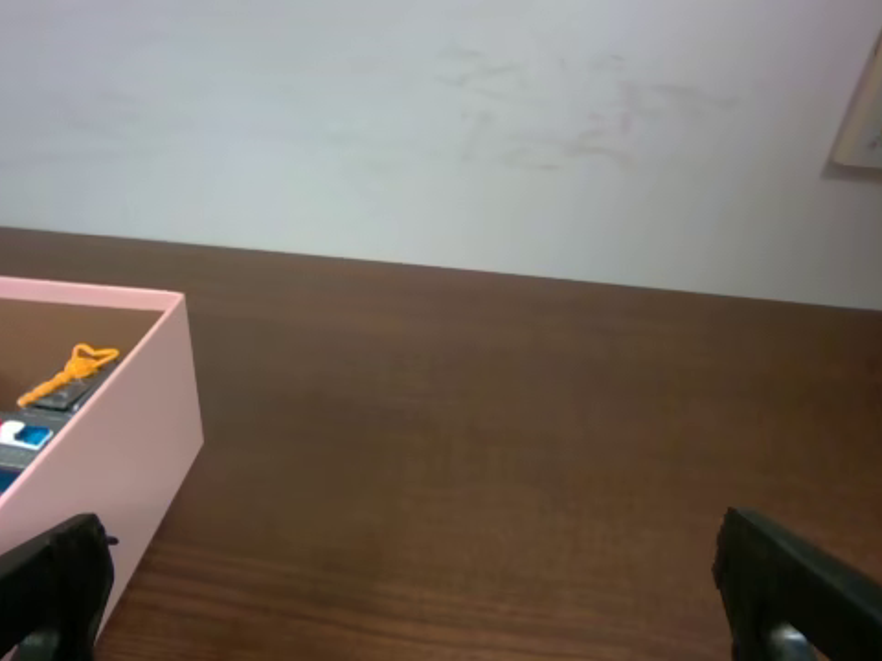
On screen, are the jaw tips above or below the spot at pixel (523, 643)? In the picture, the jaw tips are above the spot at pixel (523, 643).
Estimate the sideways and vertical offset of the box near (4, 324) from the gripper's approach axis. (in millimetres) You'd move 220mm to the left and 63mm down.
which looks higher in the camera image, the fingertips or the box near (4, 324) In the camera image, the box near (4, 324) appears higher than the fingertips.
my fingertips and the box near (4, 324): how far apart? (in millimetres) Close to 322mm.
